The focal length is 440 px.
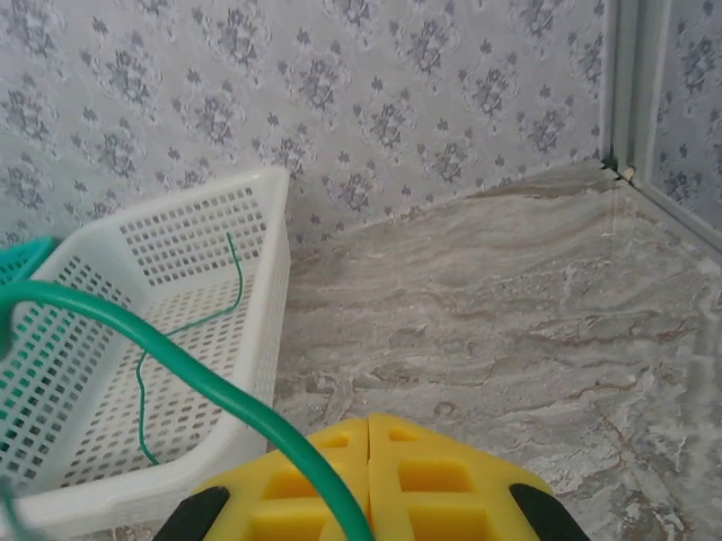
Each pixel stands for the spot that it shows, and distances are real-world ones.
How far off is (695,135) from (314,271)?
1.307 feet

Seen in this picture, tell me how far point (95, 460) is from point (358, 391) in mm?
224

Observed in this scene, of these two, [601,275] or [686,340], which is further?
[601,275]

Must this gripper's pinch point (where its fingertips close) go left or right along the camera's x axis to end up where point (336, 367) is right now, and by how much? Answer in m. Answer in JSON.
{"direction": "left", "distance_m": 0.023}

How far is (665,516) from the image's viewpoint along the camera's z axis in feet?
0.738

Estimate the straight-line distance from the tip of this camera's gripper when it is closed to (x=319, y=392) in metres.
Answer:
0.269

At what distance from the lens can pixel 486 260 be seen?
41.5 cm

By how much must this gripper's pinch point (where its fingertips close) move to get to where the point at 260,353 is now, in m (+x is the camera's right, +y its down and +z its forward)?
(-0.062, 0.013, 0.167)

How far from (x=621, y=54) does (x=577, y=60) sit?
0.040 m

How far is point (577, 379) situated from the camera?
0.297m

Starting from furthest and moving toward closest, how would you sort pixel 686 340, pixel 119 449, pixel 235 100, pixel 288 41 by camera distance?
pixel 235 100
pixel 288 41
pixel 119 449
pixel 686 340

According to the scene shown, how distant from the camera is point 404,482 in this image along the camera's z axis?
0.071m

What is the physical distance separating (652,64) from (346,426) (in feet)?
1.679

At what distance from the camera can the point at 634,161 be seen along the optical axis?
0.494m

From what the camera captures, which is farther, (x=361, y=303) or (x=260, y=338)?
(x=361, y=303)

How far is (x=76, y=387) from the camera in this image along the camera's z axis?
411mm

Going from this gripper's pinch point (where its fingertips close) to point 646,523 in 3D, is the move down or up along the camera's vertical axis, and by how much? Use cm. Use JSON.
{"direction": "down", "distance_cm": 9.5}

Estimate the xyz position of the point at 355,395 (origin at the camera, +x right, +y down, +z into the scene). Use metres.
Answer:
(-0.005, 0.096, 0.341)

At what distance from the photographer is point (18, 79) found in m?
0.420

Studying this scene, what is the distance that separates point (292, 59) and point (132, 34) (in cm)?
14.8

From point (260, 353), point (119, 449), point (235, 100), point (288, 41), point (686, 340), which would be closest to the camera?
point (260, 353)

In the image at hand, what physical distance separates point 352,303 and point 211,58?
27.6cm

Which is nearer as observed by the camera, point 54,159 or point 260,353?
point 260,353

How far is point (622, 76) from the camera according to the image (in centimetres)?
45.5

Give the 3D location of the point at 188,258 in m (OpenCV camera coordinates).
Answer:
(-0.202, -0.014, 0.512)

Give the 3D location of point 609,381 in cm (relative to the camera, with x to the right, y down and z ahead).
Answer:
(16.3, 7.3, 28.9)

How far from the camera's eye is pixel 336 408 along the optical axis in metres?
0.336
